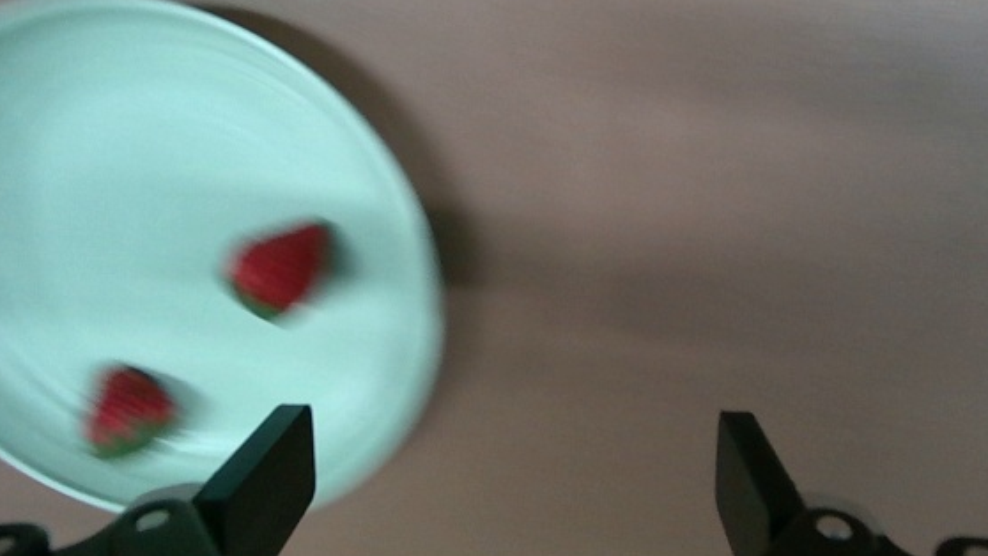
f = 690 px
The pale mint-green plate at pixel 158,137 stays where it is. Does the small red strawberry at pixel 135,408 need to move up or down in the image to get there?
Up
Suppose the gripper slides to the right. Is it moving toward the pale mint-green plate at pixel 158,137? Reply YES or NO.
NO
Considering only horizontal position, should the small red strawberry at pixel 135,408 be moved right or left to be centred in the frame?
Right
